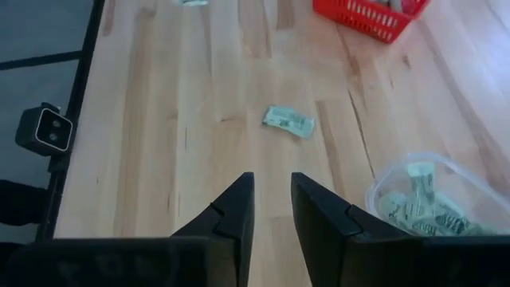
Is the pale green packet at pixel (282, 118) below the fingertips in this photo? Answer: nope
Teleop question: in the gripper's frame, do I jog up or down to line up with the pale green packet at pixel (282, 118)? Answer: down
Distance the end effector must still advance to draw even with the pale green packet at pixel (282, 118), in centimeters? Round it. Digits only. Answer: 21
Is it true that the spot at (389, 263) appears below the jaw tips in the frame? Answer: yep
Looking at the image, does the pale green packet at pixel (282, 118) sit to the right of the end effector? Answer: yep
